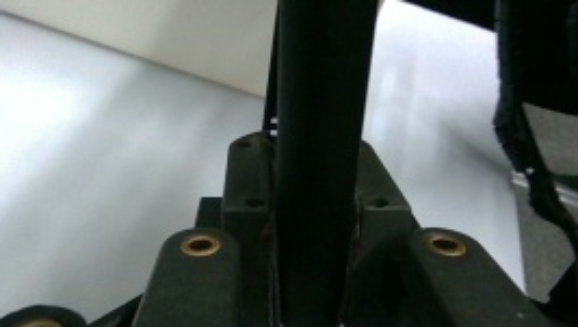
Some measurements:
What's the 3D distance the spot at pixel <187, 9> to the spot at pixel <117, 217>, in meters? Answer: 0.132
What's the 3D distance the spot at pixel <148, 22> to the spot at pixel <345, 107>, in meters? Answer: 0.255
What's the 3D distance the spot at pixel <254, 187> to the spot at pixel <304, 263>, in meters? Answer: 0.017
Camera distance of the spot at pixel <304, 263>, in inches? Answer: 3.1
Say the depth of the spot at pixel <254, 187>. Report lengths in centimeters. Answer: 8.8
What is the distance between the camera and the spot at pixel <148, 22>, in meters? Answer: 0.291
